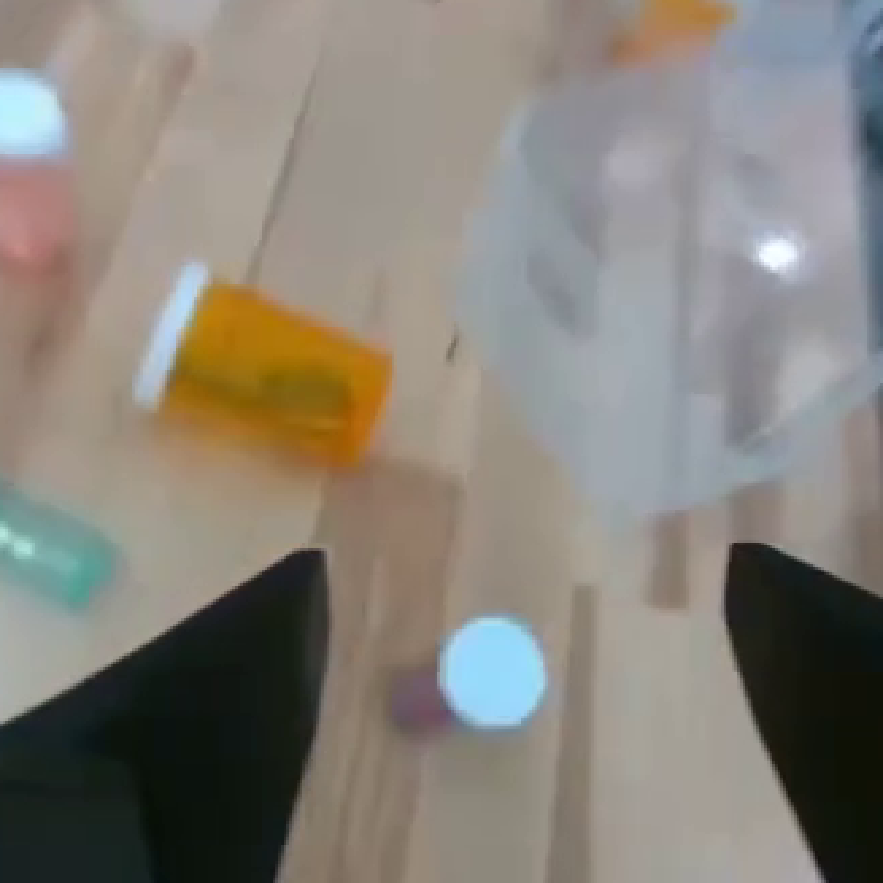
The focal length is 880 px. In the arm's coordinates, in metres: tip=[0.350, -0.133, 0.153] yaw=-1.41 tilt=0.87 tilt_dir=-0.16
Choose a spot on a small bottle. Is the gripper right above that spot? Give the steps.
Small bottle: pixel (12, 122)
Spot straight below the gripper: (276, 742)
Error right in the picture ≈ -0.094 m
Error up in the picture ≈ 0.142 m
Picture right, in the arm's axes = (cos(yaw), sin(yaw)) = (cos(-1.41), sin(-1.41)) = (0.160, -0.987)
Picture up, in the arm's axes = (-sin(yaw), cos(yaw)) = (0.987, 0.160)
Move = error right · picture right + error up · picture up = -0.094 · (0.160, -0.987) + 0.142 · (0.987, 0.160) = (0.125, 0.115) m
Goal = tip + move = (0.350, -0.133) + (0.125, 0.115) = (0.475, -0.018) m
Distance to move = √(0.125² + 0.115²) = 0.170 m
Lined up (within 0.02 m)? 0.170 ≥ 0.02, so no
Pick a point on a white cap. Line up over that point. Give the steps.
White cap: pixel (492, 654)
Spot straight below the gripper: (276, 742)
Error right in the picture ≈ 0.040 m
Error up in the picture ≈ 0.015 m
Picture right, in the arm's axes = (cos(yaw), sin(yaw)) = (cos(-1.41), sin(-1.41)) = (0.160, -0.987)
Picture up, in the arm's axes = (-sin(yaw), cos(yaw)) = (0.987, 0.160)
Move = error right · picture right + error up · picture up = 0.040 · (0.160, -0.987) + 0.015 · (0.987, 0.160) = (0.021, -0.037) m
Goal = tip + move = (0.350, -0.133) + (0.021, -0.037) = (0.371, -0.170) m
Distance to move = √(0.021² + (-0.037)²) = 0.043 m
Already lined up (within 0.02 m)? 0.043 ≥ 0.02, so no
